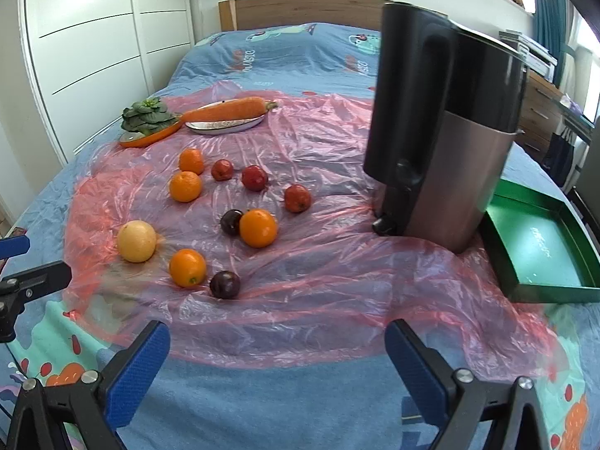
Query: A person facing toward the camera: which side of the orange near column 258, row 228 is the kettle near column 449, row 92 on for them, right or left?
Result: Left.
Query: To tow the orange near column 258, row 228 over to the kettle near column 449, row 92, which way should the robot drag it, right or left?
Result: Right.
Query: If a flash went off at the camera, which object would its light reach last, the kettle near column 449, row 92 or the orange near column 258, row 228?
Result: The orange.
